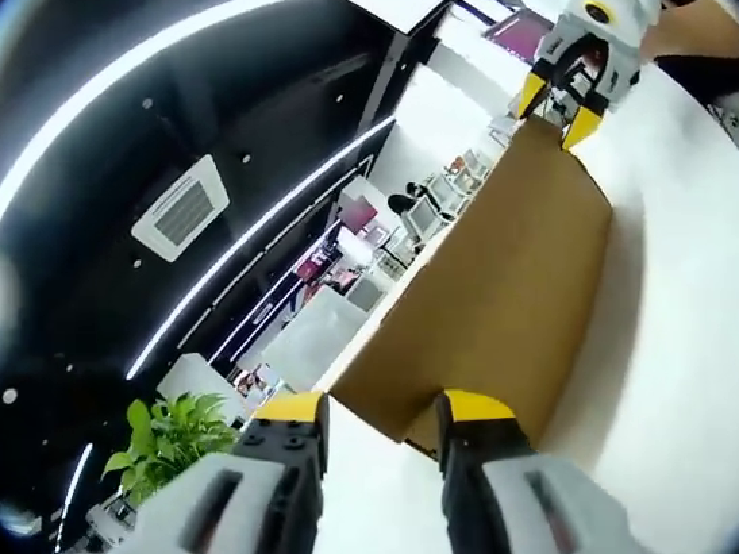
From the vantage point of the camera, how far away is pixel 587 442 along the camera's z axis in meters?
0.106

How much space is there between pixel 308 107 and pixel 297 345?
293.2 centimetres

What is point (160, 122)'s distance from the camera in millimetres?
1439

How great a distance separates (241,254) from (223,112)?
2.519 metres

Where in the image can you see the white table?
(695, 322)

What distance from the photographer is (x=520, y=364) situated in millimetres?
141

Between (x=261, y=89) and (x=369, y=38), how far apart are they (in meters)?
1.646

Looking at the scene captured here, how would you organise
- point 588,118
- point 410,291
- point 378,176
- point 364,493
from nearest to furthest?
point 410,291 < point 588,118 < point 364,493 < point 378,176

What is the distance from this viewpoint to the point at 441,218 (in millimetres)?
3207

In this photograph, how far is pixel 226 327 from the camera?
4762 mm

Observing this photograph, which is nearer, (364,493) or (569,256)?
(569,256)

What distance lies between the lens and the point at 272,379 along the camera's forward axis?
174.96 inches

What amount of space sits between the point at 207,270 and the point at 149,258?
125.9cm

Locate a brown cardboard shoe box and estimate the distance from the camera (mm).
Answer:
[499,273], 149 mm

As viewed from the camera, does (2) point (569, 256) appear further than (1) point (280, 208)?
No

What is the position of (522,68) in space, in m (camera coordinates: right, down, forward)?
(2.253, -3.096, 2.924)

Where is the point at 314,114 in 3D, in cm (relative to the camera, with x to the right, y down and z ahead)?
(-71.0, -203.8, 311.7)

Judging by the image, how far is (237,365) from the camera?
4656 millimetres

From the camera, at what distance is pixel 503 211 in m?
0.162
